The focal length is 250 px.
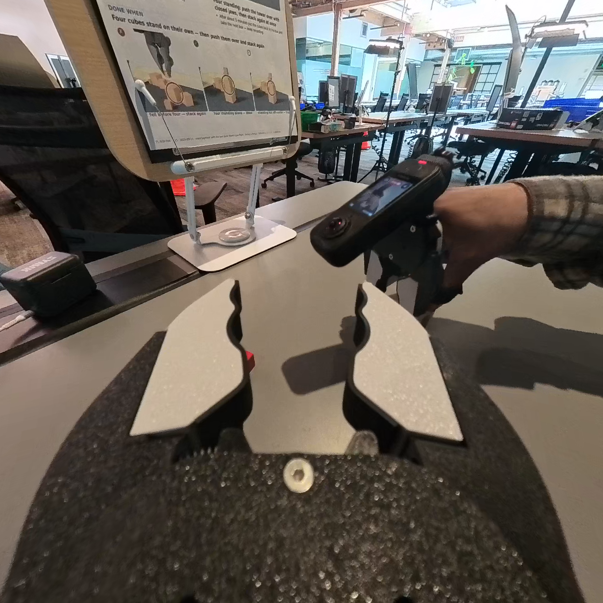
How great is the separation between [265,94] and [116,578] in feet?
1.741

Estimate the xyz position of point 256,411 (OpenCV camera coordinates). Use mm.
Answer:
(-43, 106, 243)

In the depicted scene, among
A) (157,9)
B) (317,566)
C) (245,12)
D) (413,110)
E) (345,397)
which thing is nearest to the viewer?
(317,566)

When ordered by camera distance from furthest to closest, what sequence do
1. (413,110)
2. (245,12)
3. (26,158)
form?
(413,110) > (26,158) > (245,12)

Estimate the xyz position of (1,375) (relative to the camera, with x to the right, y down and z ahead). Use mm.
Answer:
(-316, 78, 267)

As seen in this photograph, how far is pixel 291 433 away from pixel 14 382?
0.954 ft

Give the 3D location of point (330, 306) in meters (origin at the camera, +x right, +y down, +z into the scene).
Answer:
(0.042, 0.007, 0.366)

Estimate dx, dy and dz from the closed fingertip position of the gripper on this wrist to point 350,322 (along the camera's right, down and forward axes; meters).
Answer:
(0.066, 0.038, 0.197)

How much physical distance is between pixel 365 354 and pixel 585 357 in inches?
15.42

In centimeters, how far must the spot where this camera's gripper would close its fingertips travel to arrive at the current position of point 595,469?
29.6

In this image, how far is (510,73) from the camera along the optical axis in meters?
1.596

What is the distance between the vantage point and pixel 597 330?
13.28 inches

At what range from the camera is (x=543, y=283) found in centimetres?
42.4

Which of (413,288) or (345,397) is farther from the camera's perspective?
(413,288)

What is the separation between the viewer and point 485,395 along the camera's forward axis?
7.0cm

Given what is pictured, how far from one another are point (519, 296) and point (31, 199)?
123.5cm

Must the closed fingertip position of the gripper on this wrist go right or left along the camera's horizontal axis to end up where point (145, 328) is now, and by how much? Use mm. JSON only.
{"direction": "left", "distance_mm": 198}

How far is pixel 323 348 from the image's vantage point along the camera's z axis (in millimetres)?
306

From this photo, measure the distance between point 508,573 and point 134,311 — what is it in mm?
405

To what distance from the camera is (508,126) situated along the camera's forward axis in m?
1.472

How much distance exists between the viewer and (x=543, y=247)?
0.713ft

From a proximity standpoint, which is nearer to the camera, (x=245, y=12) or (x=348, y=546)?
(x=348, y=546)

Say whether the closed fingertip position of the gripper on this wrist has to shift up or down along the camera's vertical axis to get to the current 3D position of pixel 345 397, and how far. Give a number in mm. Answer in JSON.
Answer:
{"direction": "down", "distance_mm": 39}

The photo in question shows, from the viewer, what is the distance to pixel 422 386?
7.2cm

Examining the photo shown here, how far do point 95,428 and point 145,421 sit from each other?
1.1cm

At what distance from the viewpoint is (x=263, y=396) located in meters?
0.256

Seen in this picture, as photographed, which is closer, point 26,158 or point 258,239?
point 258,239
